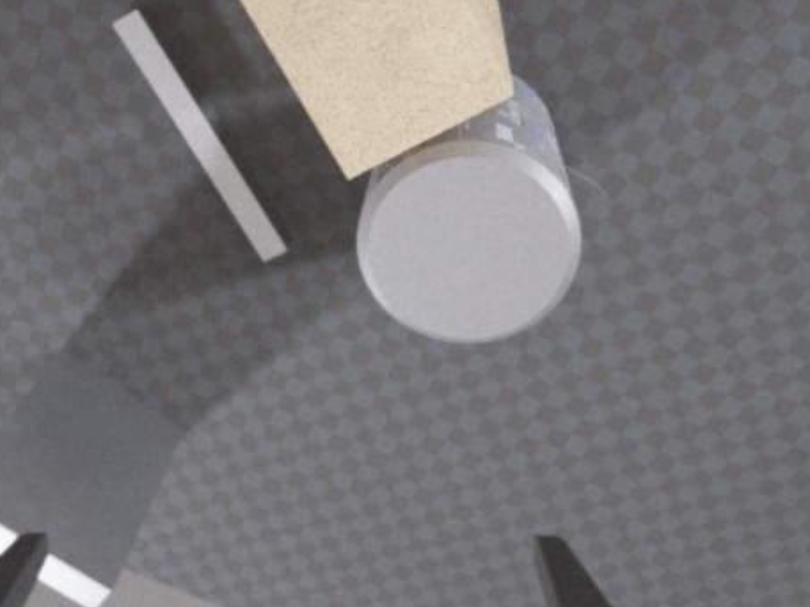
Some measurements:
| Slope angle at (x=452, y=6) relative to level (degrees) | 1 |
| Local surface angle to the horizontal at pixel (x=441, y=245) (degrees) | 0 |
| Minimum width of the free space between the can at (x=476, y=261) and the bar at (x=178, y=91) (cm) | 5 |
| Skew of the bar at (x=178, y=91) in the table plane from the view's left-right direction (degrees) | 62 |
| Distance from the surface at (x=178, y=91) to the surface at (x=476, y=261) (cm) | 16 |
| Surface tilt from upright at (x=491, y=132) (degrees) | 0 |
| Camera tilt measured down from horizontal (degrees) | 62 |
